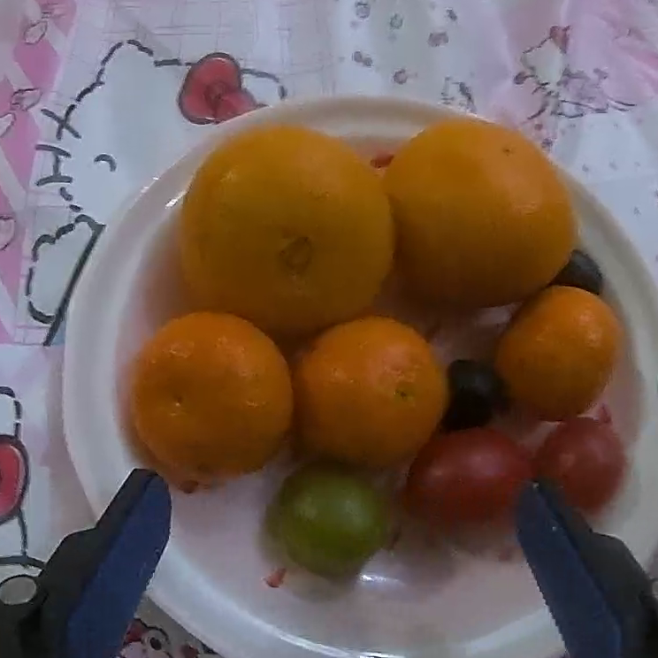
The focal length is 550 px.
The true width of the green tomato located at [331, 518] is 31 mm.
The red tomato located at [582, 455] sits 149 mm from the camera.
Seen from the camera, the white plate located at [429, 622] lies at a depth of 139 mm.
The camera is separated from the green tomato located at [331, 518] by 137 mm.
